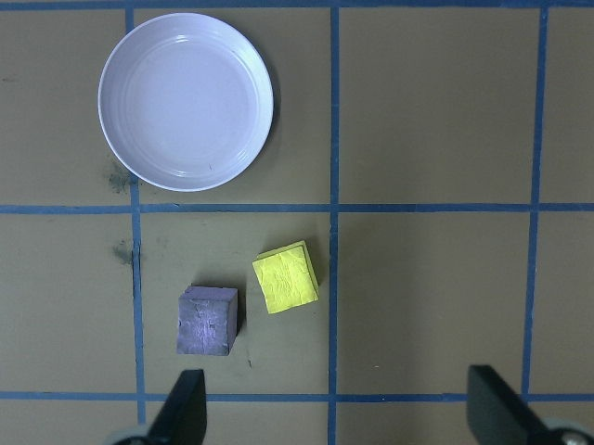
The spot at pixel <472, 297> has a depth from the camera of 52.3 cm.
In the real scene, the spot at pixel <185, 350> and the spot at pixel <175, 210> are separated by 16.4 cm, point to point.
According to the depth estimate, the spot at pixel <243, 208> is 51.9 cm from the camera.
